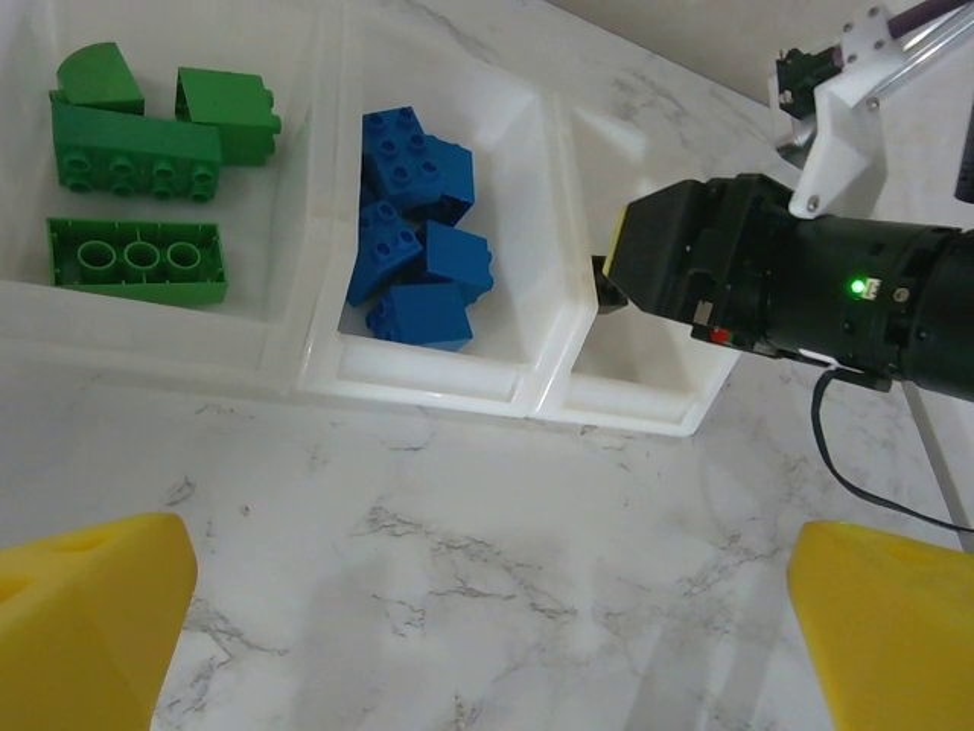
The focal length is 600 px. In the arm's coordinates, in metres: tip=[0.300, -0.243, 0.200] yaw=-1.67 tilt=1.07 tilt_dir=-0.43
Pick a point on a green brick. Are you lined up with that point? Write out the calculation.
Green brick: at (127, 156)
Where the gripper would land, going straight down: (254, 607)
Gap right in the picture ≈ -0.091 m
Gap up in the picture ≈ 0.172 m
Picture right, in the arm's axes = (cos(yaw), sin(yaw)) = (cos(-1.67), sin(-1.67)) = (-0.099, -0.995)
Picture up, in the arm's axes = (-sin(yaw), cos(yaw)) = (0.995, -0.099)
Move = gap right × picture right + gap up × picture up = -0.091 × (-0.099, -0.995) + 0.172 × (0.995, -0.099) = (0.180, 0.074) m
New position = tip + move = (0.300, -0.243) + (0.180, 0.074) = (0.480, -0.169) m
Distance to move = √(0.180² + 0.074²) = 0.195 m
Lined up (within 0.02 m)? 0.195 ≥ 0.02, so no
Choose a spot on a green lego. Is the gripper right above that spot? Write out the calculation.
Green lego: at (149, 262)
Where the gripper would land, going straight down: (254, 607)
Gap right in the picture ≈ -0.073 m
Gap up in the picture ≈ 0.133 m
Picture right, in the arm's axes = (cos(yaw), sin(yaw)) = (cos(-1.67), sin(-1.67)) = (-0.099, -0.995)
Picture up, in the arm's axes = (-sin(yaw), cos(yaw)) = (0.995, -0.099)
Move = gap right × picture right + gap up × picture up = -0.073 × (-0.099, -0.995) + 0.133 × (0.995, -0.099) = (0.140, 0.059) m
New position = tip + move = (0.300, -0.243) + (0.140, 0.059) = (0.440, -0.184) m
Distance to move = √(0.140² + 0.059²) = 0.152 m
Lined up (within 0.02 m)? 0.152 ≥ 0.02, so no
